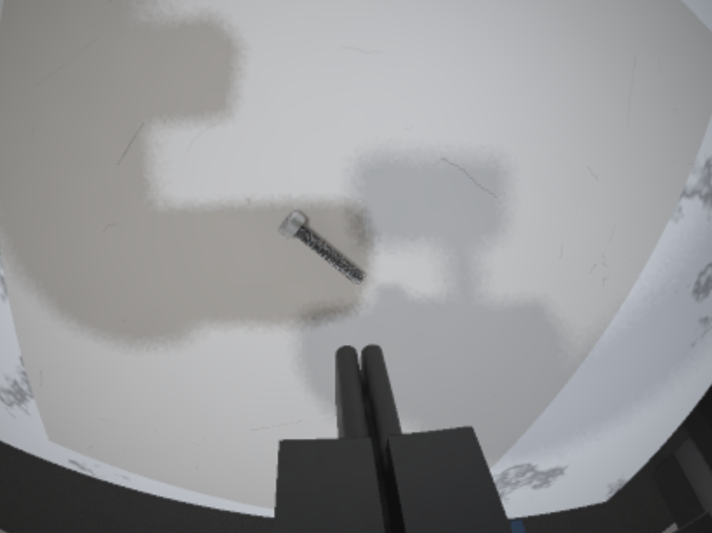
Query: Left or right of the gripper: the point at (659,103)?
Result: I'm going with right.
Query: What about the bolt at (318,245), within 15cm of the jaw tips?
Result: yes
Query: Is the gripper more to the left than the point at (52,351) is?
Result: no
Query: How do I reposition the tool tip sideways and up or down so it's aimed at the point at (171,490)? I need it in cm.
Result: Move 13.1cm left and 23.6cm down.
Query: How deep is the point at (659,103) relative to the fingertips, in the gripper's pointing direction? I need it in cm.
Result: About 6.9cm.
Query: How far in front of the tool tip does the point at (171,490) sit along the tool axis, ignoring sideways offset? I need it in cm.
Result: That'd be 10.2cm.
Query: Along the approach direction, how far is the point at (52,351) past the fingertips? I need it in cm.
Result: 9.4cm along the approach axis.
